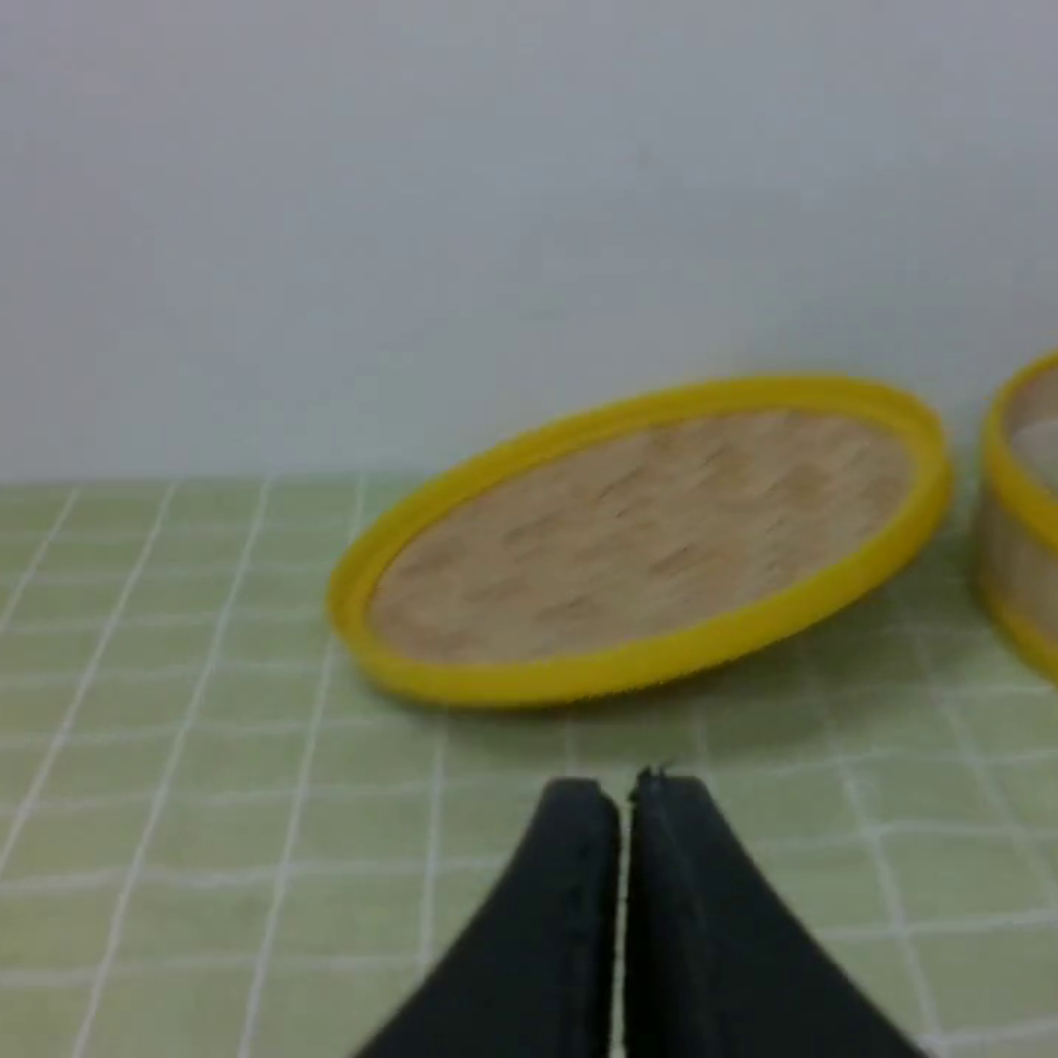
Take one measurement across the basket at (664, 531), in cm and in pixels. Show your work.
True span ≈ 24.1 cm
Edges: (339, 633), (945, 451)
Span in pixels = √((945 − 339)² + (633 − 451)²) = 633 px
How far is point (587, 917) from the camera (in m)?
0.090
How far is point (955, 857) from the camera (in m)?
0.422
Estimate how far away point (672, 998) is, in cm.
8.3
